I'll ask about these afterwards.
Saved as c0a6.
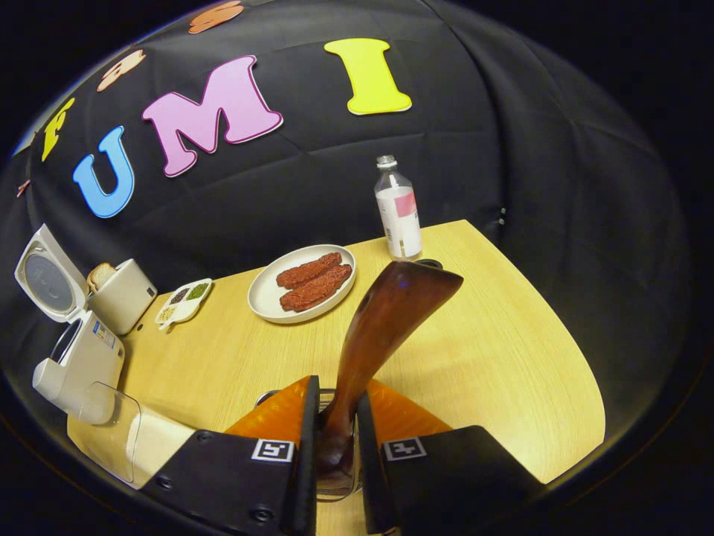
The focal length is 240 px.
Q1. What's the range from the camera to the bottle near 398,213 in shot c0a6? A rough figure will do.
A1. 35 cm

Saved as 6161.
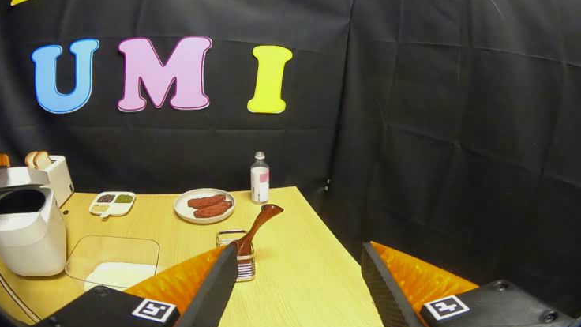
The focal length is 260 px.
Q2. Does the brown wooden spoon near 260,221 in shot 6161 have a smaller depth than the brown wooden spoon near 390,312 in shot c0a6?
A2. no

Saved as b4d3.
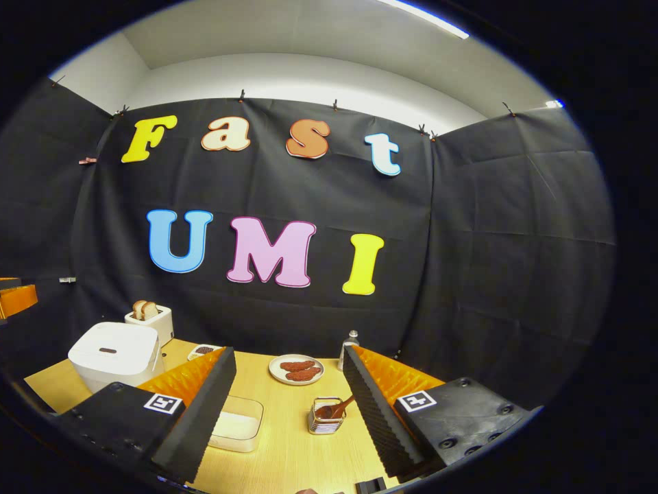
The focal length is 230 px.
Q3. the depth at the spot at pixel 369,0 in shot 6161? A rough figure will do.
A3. 87 cm

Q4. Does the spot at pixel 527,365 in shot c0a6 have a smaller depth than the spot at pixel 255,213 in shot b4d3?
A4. yes

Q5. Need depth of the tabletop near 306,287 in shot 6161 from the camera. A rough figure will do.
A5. 48 cm

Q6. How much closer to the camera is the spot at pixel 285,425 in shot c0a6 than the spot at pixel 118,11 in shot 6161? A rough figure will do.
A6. 53 cm

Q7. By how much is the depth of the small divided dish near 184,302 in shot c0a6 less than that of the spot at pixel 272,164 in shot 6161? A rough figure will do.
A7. 66 cm

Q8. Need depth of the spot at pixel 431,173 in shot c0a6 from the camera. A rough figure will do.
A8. 57 cm

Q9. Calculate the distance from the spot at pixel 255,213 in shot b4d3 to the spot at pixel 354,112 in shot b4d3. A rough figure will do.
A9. 85 cm

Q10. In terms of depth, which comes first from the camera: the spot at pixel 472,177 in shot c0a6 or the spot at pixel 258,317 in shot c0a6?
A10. the spot at pixel 258,317 in shot c0a6

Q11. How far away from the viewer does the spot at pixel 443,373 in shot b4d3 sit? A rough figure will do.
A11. 78 cm

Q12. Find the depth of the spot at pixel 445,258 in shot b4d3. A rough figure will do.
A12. 99 cm

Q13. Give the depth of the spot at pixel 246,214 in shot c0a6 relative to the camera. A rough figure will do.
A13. 56 cm

